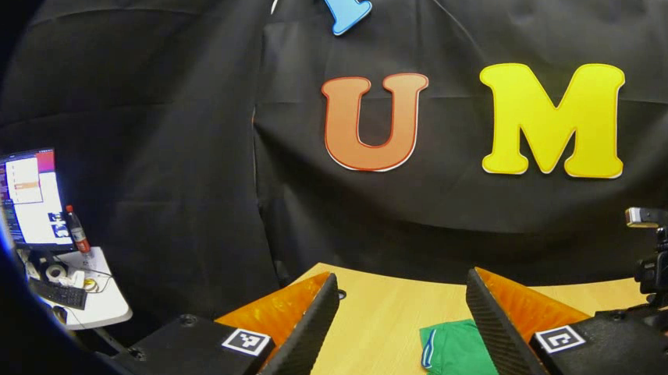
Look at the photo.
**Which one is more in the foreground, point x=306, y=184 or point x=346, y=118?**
Point x=346, y=118.

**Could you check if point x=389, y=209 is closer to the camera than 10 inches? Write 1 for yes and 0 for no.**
0

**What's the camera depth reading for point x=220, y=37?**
24.7 inches.

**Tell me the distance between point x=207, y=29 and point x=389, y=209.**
33.6 inches.

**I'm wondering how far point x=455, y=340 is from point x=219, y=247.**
28.3 inches.

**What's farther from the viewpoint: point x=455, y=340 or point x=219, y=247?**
Point x=219, y=247.

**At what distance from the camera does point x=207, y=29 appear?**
23.1 inches.

